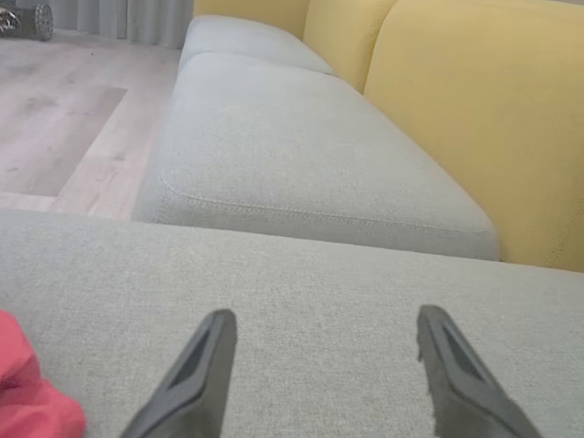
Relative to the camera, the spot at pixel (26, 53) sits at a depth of 256 centimeters.
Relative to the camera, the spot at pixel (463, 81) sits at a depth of 100 centimeters.
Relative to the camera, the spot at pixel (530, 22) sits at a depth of 85 centimeters.
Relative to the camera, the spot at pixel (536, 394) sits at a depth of 31 centimeters.
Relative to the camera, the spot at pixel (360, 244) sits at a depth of 66 centimeters.
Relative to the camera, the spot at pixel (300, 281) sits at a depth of 40 centimeters.
